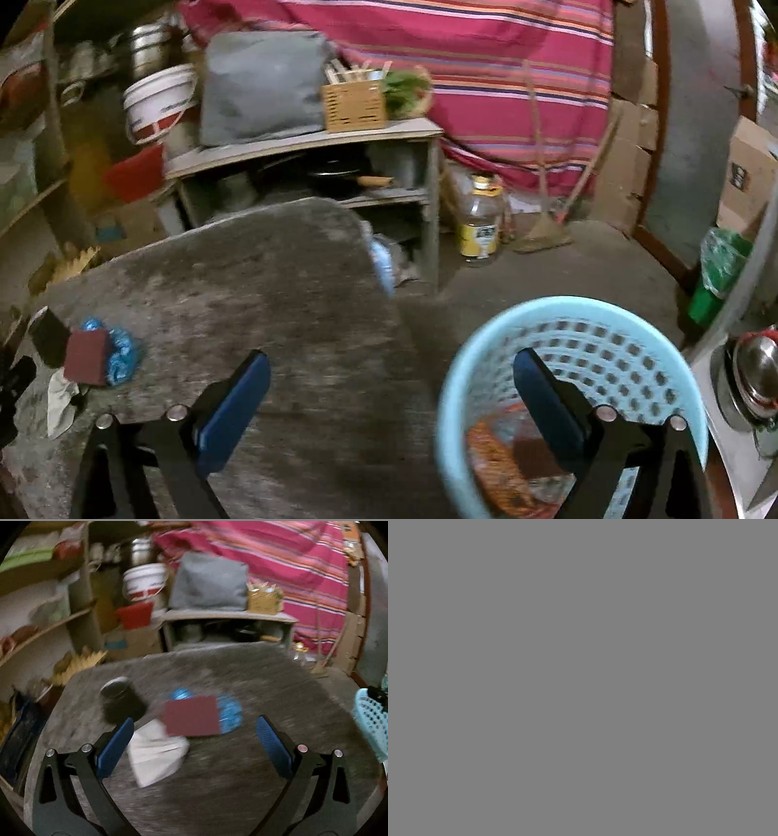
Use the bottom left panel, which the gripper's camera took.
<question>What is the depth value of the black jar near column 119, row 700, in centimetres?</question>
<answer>It's roughly 21.6 centimetres from the lens.</answer>
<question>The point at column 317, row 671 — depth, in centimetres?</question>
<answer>Approximately 105.9 centimetres.</answer>
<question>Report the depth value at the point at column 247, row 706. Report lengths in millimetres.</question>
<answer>264 millimetres, roughly.</answer>
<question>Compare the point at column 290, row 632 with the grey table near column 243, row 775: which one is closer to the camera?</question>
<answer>The grey table near column 243, row 775 sits closer.</answer>
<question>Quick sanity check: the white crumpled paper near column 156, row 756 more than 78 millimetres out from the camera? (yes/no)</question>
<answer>Yes</answer>
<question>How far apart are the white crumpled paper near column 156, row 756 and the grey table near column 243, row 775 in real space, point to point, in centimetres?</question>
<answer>approx 11.9 centimetres</answer>
